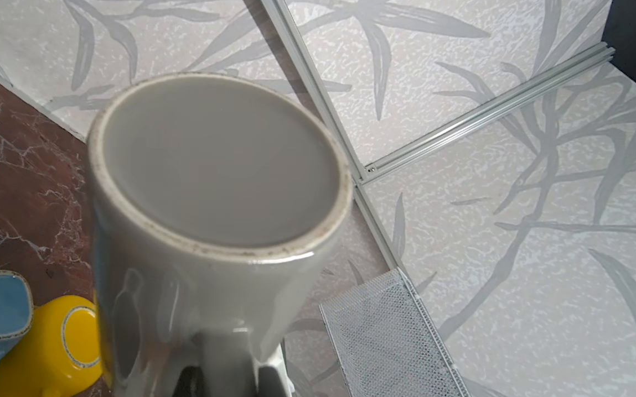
[INFO] the surface at (509, 239) distance from lens: 34.3 inches
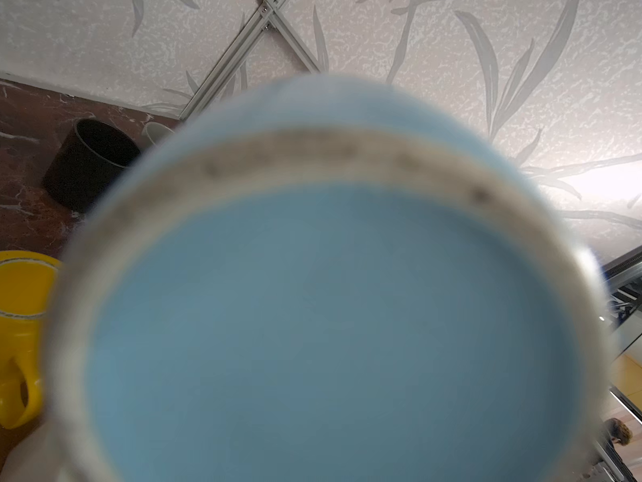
[INFO] the surface at (97, 197) distance from lens: 15.3 inches
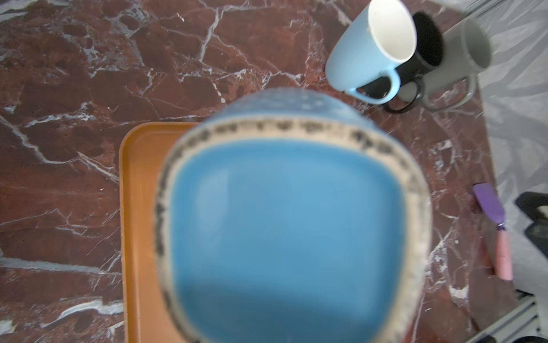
[INFO] the surface at (130, 178) distance from lens: 8.3 inches
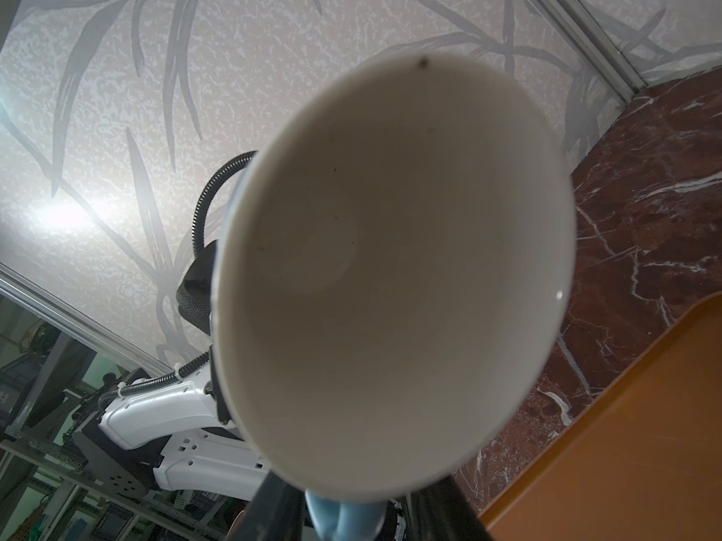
[INFO] the surface at (152, 123) distance from lens: 22.3 inches
